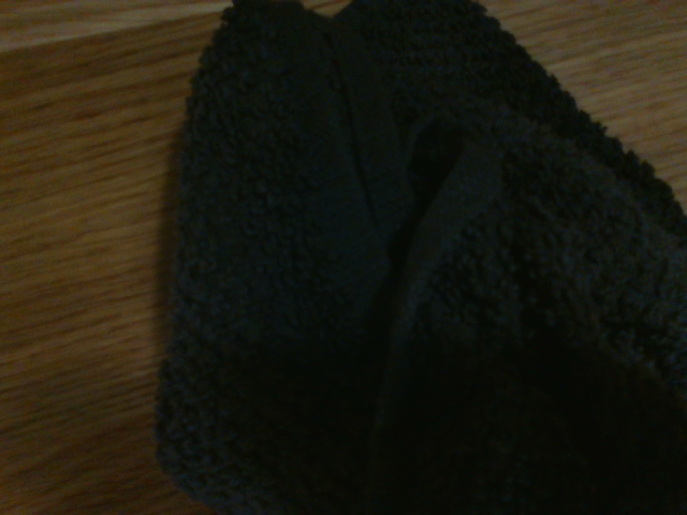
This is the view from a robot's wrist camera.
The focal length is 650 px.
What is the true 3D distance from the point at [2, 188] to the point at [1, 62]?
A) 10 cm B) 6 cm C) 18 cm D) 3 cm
D
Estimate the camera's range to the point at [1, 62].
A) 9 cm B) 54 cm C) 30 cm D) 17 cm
D
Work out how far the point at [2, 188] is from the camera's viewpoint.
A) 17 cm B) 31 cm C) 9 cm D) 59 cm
A
